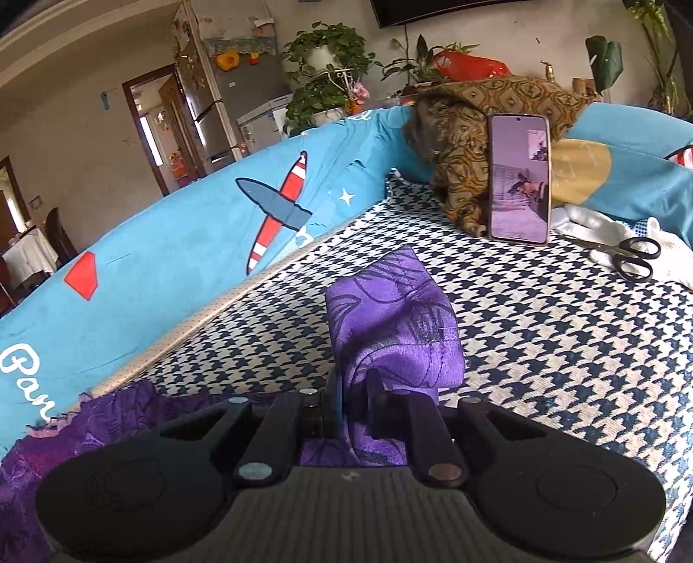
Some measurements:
What is the distance between the camera and the phone at (517, 179)?

12.8 in or so.

How far is the houndstooth sofa at (541, 346) from me, looking through this camera?

Maybe 8.8 in.

What is the distance between the camera and the surface at (367, 173)?

The depth is 20.6 in.

Let me know whether the surface at (585, 370) is farther from the camera than 4 in. Yes or no?

yes

Guess how far the surface at (141, 154) is from the lens.

The depth is 118.8 in.

How far is the phone at (517, 179) located from the houndstooth sofa at (541, 346)?

roughly 8.3 in

i need the depth for the surface at (150, 66)

Depth: 103.3 in.

